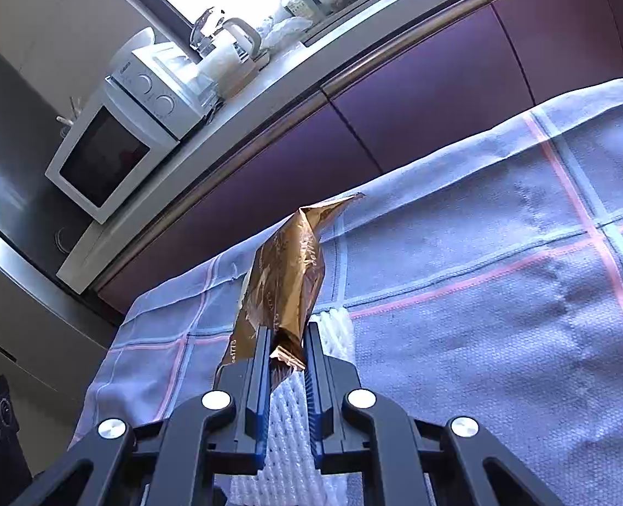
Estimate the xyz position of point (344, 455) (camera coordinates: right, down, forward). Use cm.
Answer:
(0.8, 4.5, 6.5)

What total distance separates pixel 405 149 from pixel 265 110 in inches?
9.55

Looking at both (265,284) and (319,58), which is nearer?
(265,284)

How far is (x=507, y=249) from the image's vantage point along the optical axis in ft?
0.511

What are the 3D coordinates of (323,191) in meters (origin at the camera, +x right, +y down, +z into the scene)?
(0.021, -0.108, 0.588)

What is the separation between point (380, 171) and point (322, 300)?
1.329 ft

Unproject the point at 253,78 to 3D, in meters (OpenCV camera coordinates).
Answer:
(-0.138, -0.437, 0.750)

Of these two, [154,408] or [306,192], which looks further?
[306,192]

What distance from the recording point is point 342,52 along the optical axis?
0.443 meters

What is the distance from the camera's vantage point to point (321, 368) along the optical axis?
89 mm

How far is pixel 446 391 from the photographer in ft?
0.443

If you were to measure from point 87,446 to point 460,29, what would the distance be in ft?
1.998

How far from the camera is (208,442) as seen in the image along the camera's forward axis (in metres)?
0.065

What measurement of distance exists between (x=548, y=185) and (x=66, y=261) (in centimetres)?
95.9

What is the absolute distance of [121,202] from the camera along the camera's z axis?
804 mm

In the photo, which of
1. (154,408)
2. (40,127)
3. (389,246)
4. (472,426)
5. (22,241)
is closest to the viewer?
(472,426)

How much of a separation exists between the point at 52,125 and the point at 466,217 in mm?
1300

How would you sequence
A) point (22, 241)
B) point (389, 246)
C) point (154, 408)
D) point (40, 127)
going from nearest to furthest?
point (389, 246)
point (154, 408)
point (22, 241)
point (40, 127)

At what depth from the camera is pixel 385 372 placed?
162 millimetres

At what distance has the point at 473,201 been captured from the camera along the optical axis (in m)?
0.187

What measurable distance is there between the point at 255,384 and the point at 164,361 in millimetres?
264

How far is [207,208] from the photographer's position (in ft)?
1.954

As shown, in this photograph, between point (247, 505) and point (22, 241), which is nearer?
point (247, 505)
